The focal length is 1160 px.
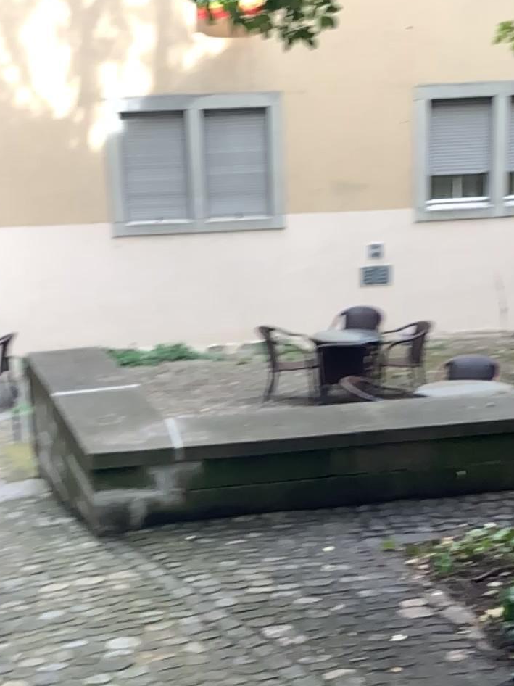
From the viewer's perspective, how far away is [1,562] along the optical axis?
16.2ft

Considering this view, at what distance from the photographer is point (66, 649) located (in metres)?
3.87

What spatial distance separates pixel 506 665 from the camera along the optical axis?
3.55m

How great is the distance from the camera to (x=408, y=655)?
12.1ft

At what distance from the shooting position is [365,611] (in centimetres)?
408
